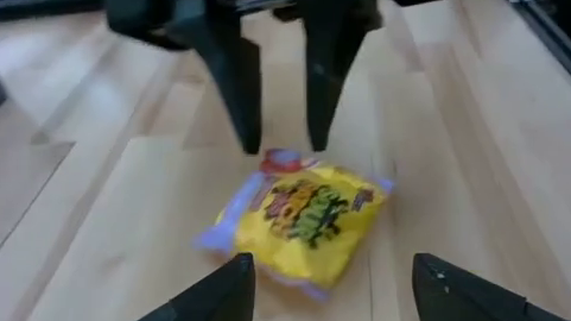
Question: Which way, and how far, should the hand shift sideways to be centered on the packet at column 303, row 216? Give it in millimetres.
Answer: 9 millimeters to the left

